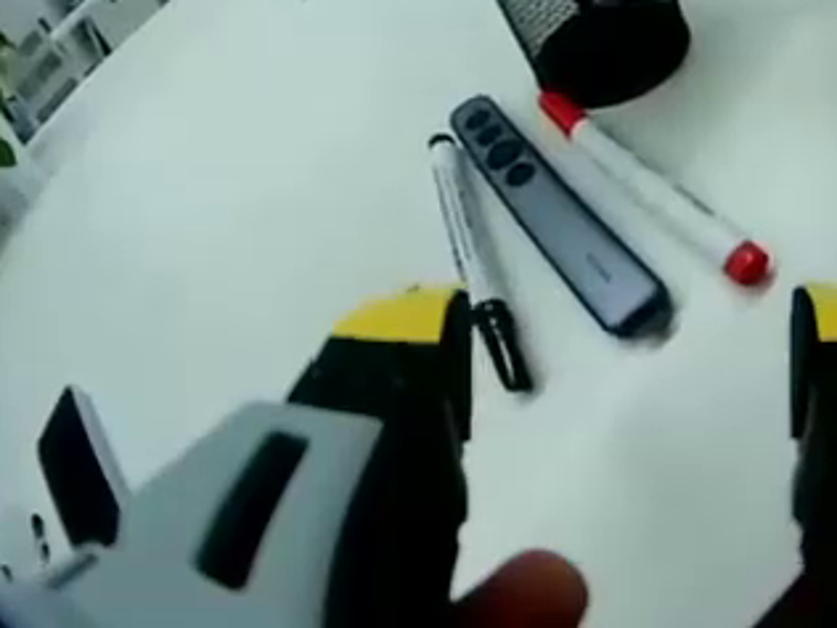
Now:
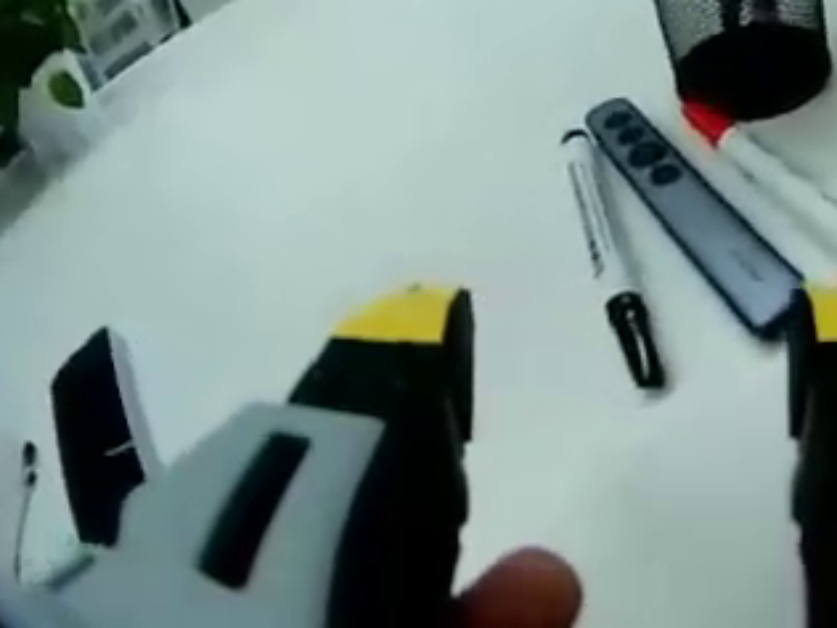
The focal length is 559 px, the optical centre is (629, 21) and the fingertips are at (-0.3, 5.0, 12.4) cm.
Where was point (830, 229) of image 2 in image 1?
[681, 222]
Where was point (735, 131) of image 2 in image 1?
[586, 122]
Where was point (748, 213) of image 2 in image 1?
[601, 210]
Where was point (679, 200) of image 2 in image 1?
[534, 200]
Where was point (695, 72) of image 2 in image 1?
[551, 62]
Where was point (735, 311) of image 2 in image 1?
[590, 312]
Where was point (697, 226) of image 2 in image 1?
[552, 226]
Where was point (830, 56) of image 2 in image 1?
[688, 30]
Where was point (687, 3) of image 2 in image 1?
out of view
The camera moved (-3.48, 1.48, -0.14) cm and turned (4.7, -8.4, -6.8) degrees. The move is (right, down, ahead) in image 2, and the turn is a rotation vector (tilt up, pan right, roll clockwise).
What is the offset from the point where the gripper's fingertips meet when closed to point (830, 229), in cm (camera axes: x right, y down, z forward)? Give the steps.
Match in image 1: (681, 222)
Lens distortion: too large to triangulate
Depth by eye ~ 17.1 cm
Right of the camera ~ 6.8 cm
Down from the camera ~ 7.0 cm
Offset = (right, down, depth) - fingertips = (6.8, 7.0, 17.1) - (-0.3, 5.0, 12.4) = (7.1, 2.0, 4.7) cm
Between the fingers? no
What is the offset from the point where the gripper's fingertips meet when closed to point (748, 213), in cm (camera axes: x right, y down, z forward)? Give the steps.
Match in image 1: (601, 210)
Lens distortion: too large to triangulate
Depth by eye ~ 20.3 cm
Right of the camera ~ 4.6 cm
Down from the camera ~ 7.4 cm
Offset = (right, down, depth) - fingertips = (4.6, 7.4, 20.3) - (-0.3, 5.0, 12.4) = (4.9, 2.4, 7.9) cm
Between the fingers? no
